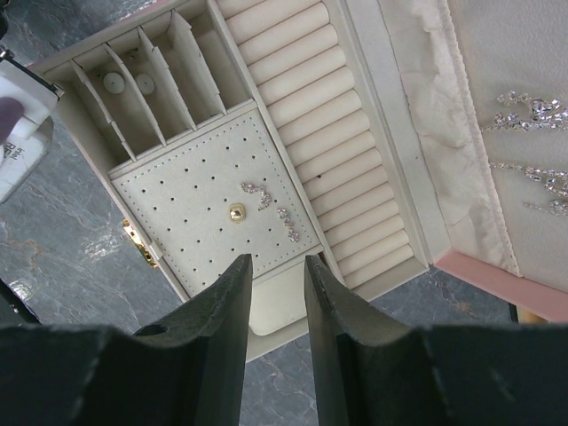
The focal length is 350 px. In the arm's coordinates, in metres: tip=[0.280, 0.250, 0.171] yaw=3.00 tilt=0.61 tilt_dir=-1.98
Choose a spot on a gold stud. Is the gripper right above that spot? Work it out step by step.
Gold stud: at (237, 209)
Going straight down, the gripper lands at: (256, 211)
Offset right in the image ≈ -0.012 m
Offset up in the image ≈ 0.002 m
Image right, in the arm's axes = (cos(yaw), sin(yaw)) = (cos(3.00), sin(3.00)) = (-0.990, 0.141)
Image up, in the arm's axes = (-sin(yaw), cos(yaw)) = (-0.141, -0.990)
Move = offset right * image right + offset up * image up = -0.012 * (-0.990, 0.141) + 0.002 * (-0.141, -0.990) = (0.012, -0.004) m
New position = tip + move = (0.280, 0.250) + (0.012, -0.004) = (0.292, 0.246) m
Distance to move = sqrt(0.012^2 + (-0.004)^2) = 0.013 m
Lined up (within 0.02 m)? 0.013 < 0.02, so yes
